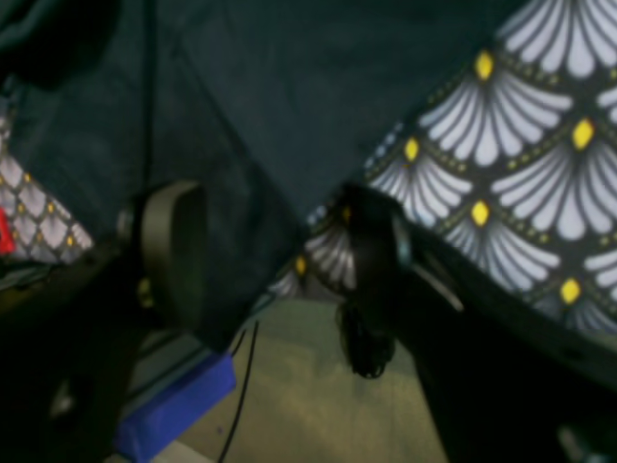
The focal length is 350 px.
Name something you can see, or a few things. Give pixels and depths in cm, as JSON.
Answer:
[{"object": "blue block", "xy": [178, 406], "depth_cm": 30.1}]

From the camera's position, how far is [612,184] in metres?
0.092

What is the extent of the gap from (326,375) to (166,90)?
1.012 meters

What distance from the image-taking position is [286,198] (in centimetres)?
12.3

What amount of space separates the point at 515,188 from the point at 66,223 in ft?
0.705

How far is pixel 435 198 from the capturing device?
108mm

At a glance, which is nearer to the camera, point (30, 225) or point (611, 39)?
point (611, 39)

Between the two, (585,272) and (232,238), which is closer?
(585,272)

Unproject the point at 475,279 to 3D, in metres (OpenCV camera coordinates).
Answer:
(0.033, 0.009, 0.073)

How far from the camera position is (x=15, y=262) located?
232mm

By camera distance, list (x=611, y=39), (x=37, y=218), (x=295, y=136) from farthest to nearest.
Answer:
(x=37, y=218) > (x=295, y=136) > (x=611, y=39)

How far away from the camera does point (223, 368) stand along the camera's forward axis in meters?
0.357

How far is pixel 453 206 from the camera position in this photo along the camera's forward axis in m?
0.106

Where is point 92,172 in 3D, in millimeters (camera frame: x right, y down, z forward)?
(-108, -30, 166)

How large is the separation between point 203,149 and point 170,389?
0.257m

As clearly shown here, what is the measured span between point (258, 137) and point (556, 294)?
10.1 cm

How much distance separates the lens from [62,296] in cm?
6.1

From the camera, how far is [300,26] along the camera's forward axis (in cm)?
11.3
